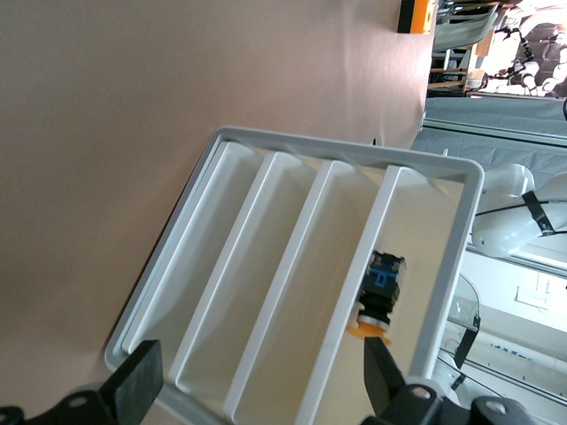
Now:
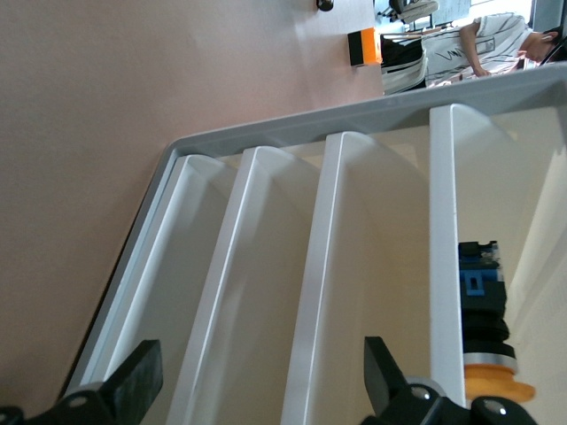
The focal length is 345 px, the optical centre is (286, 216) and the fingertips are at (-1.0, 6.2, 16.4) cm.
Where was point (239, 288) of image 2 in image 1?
[248, 241]
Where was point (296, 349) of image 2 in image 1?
[271, 290]
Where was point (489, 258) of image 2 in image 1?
[396, 266]
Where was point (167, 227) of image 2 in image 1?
[208, 191]
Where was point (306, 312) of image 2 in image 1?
[282, 270]
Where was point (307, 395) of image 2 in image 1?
[271, 316]
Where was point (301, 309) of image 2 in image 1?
[279, 267]
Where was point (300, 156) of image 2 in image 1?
[306, 162]
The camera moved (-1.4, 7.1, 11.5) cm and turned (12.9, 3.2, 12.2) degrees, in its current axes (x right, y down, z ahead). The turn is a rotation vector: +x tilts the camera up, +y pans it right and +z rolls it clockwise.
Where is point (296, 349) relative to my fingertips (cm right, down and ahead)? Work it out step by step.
Match in image 1: (271, 290)
Lens distortion: small
With the camera's turn undone = (271, 290) rotated by (-12.9, -3.2, -12.2) degrees = (276, 381)
Parallax in y = 381 - 349 = 32 px
Pixels from centre = 381 - 216 = 165 px
Depth = (focal length * move down - pixels from centre * move ahead) / parallax = (345 * 7.1 - 165 * 11.5) / 32 = (2449.5 - 1897.5) / 32 = 552 / 32 = 17.2 cm
Right of the camera = (x - centre x) * depth / focal length = (296 - 286) * 17.2 / 345 = 0.5 cm
Down from the camera = (y - centre y) * depth / focal length = (349 - 216) * 17.2 / 345 = 6.6 cm
Offset = (right, down, depth) - fingertips = (0.5, 6.6, 17.2) - (-1.0, 6.2, 16.4) = (1.5, 0.4, 0.8) cm
Is that point where the fingertips would close? maybe
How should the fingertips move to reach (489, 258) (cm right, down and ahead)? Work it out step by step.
Match in image 1: (396, 266)
Lens distortion: small
With the camera's turn undone = (396, 266) rotated by (-12.9, -3.2, -12.2) degrees = (397, 323)
Parallax in x = 397 - 489 = -92 px
Pixels from centre = 397 - 286 = 111 px
Depth = (focal length * move right - pixels from centre * move ahead) / parallax = (345 * (-1.4) - 111 * 11.5) / (-92) = (-483 - 1276.5) / (-92) = -1759.5 / (-92) = 19.1 cm
Right of the camera ≈ 11.4 cm
Down from the camera ≈ 2.3 cm
Offset = (right, down, depth) - fingertips = (11.4, 2.3, 19.1) - (-1.0, 6.2, 16.4) = (12.4, -3.9, 2.7) cm
Is that point where the fingertips would close? no
